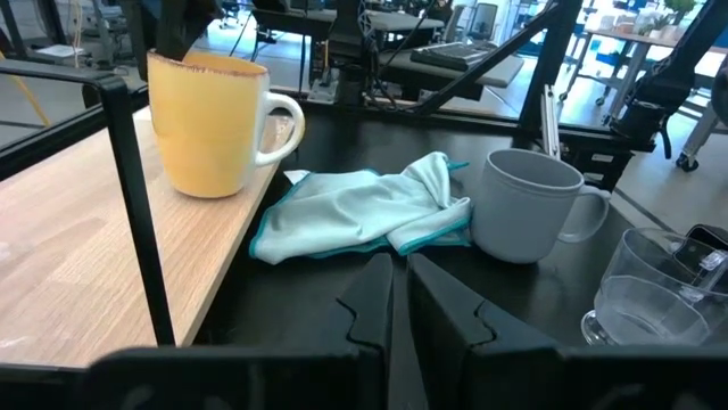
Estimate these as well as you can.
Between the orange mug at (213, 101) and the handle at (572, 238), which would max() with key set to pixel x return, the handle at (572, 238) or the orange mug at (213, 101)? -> the handle
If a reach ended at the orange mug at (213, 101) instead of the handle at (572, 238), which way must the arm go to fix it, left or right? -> right
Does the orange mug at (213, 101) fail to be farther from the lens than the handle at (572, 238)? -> yes
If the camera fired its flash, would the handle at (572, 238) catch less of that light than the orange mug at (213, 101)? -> yes
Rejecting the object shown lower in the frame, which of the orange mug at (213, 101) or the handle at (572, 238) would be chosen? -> the orange mug
